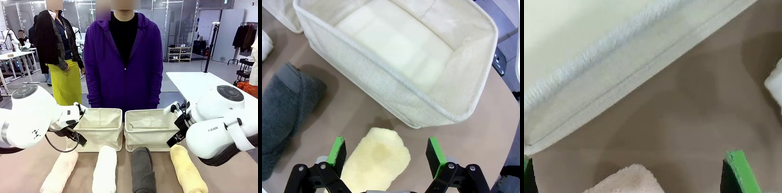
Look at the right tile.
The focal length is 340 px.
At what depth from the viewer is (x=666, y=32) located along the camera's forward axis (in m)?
0.171

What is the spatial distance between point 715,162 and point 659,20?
0.153 meters

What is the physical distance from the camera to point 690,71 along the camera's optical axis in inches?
10.00

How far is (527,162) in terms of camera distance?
13.0cm

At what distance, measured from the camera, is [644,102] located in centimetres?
25.5

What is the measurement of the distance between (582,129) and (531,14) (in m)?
0.103

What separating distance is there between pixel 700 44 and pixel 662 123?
0.218ft

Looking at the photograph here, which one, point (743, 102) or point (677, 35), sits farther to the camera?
point (743, 102)

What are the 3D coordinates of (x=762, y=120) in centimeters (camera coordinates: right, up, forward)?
(8.5, -1.9, 25.1)

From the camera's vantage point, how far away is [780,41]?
9.89 inches

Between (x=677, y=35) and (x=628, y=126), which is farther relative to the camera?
(x=628, y=126)

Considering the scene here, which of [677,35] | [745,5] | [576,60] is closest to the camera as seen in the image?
[576,60]

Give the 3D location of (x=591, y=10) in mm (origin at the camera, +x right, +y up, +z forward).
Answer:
(-47, 67, 253)

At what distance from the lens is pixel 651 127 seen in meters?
0.254

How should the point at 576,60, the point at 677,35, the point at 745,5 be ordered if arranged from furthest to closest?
the point at 745,5 → the point at 677,35 → the point at 576,60

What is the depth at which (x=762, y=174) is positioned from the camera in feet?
0.818

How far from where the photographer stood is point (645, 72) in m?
0.246

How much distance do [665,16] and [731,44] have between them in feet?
0.446

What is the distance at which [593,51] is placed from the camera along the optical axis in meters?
0.123

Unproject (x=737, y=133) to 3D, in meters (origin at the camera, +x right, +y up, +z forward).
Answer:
(0.064, -0.029, 0.251)

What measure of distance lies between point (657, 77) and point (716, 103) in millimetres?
49

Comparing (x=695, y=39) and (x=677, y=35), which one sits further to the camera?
(x=695, y=39)

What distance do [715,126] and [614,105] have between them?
7.9 centimetres
